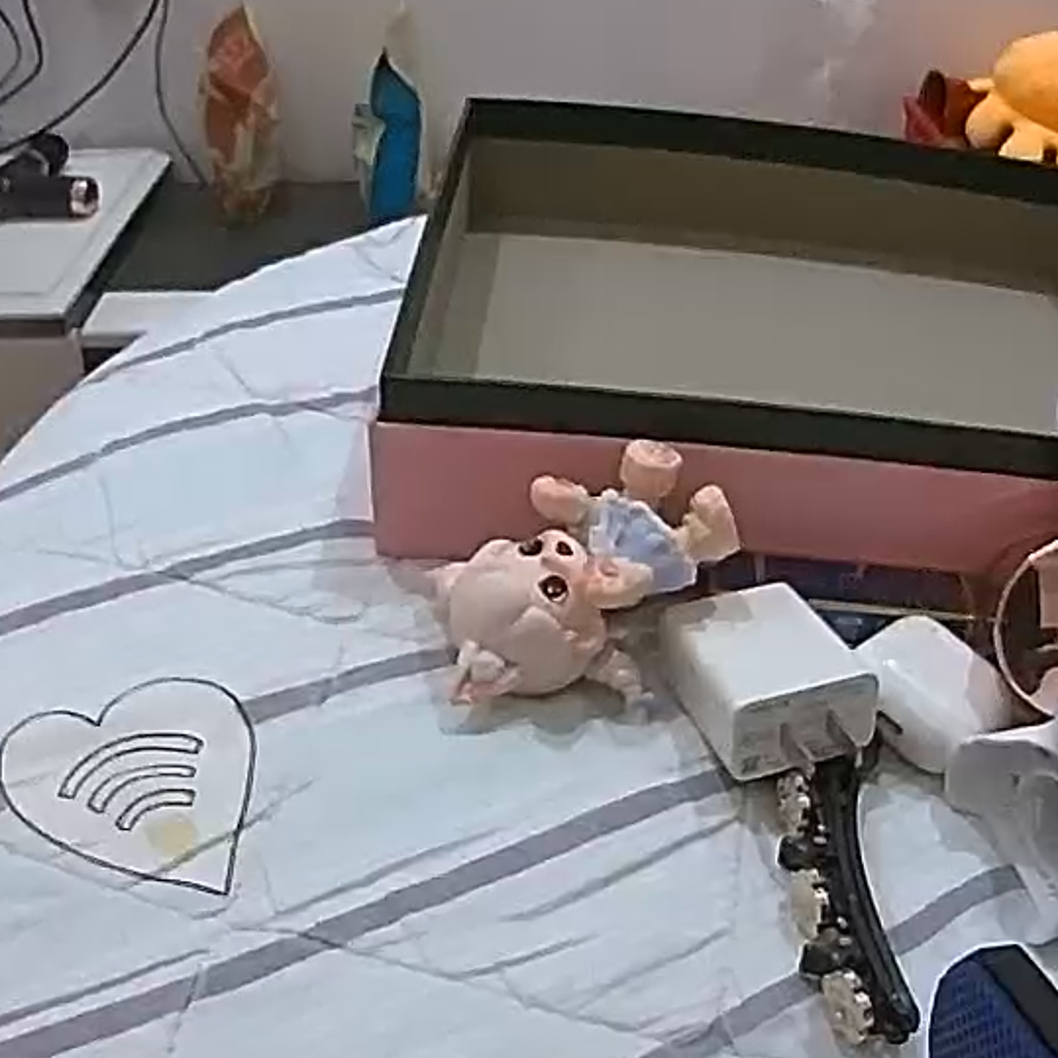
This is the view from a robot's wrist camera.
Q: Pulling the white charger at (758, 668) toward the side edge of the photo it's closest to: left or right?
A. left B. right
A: B
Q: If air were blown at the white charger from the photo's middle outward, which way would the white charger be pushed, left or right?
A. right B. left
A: A
